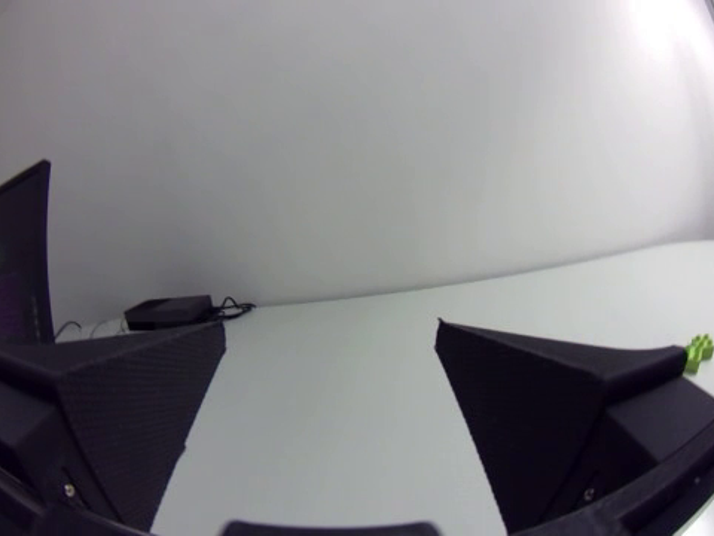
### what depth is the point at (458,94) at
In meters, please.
0.669 meters

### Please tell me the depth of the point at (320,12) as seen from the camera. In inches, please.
25.0 inches

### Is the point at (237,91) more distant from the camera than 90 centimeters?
no

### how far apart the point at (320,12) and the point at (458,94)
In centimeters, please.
38.4 centimeters

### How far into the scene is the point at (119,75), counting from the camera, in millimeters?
704 millimeters

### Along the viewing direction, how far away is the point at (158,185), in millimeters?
794 millimeters

